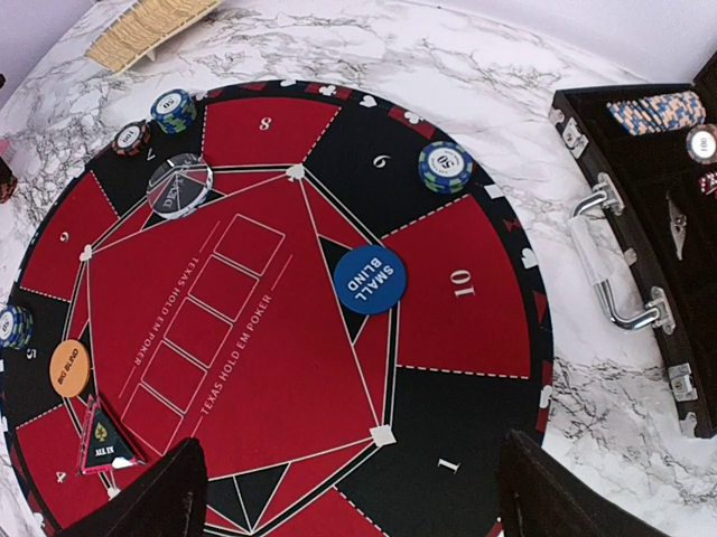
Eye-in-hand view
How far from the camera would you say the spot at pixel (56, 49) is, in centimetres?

46.6 centimetres from the camera.

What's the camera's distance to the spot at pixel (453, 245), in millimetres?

It's roughly 263 millimetres from the lens.

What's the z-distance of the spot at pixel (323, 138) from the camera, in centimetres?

The spot at pixel (323, 138) sits about 30.8 centimetres away.

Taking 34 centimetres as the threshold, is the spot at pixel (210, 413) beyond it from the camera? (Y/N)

N

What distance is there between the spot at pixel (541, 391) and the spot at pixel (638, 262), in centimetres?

It's about 12.3 centimetres.

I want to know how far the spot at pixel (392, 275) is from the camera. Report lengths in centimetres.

Roughly 25.6 centimetres from the viewpoint.

